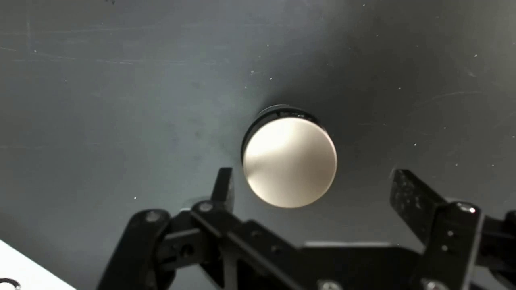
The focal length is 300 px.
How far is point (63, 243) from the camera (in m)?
0.319
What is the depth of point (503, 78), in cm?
27.1
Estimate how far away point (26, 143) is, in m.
0.298
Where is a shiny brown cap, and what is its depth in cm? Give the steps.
Position in the image: (289, 160)
Edge pixels: (242, 162), (336, 162)
Span in the image = 336 - 242 = 94 px
Real span ≈ 5.4 cm
Distance from the camera = focal length × real span / span in the image = 300 × 5.4 / 94 = 17.2 cm
